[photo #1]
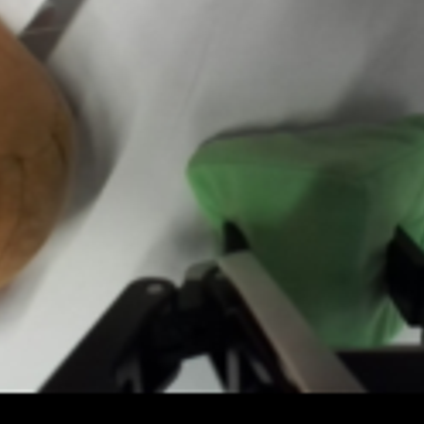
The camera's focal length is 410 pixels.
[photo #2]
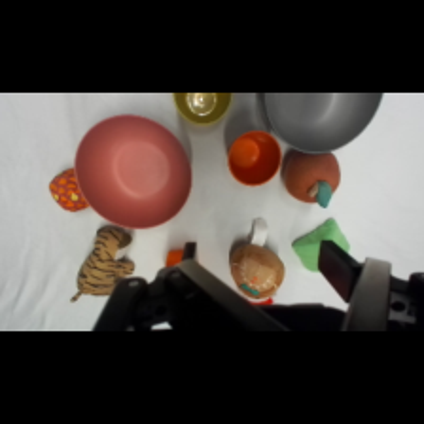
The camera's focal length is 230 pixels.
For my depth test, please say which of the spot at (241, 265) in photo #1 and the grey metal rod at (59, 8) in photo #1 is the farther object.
I think the grey metal rod at (59, 8) in photo #1.

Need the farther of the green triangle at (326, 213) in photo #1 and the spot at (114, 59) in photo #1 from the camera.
The spot at (114, 59) in photo #1 is the farther one.

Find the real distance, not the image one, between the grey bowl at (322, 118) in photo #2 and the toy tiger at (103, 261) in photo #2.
That's roughly 45 centimetres.

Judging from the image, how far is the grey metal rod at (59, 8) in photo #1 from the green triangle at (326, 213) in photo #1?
They're about 12 centimetres apart.

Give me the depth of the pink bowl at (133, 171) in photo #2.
40 centimetres or so.

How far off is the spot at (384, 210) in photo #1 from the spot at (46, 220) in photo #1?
Just about 10 centimetres.

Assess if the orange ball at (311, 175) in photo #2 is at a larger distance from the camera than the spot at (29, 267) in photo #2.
no

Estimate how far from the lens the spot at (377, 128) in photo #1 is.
Depth: 14 centimetres.

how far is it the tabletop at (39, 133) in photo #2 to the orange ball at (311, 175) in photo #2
They're about 45 centimetres apart.

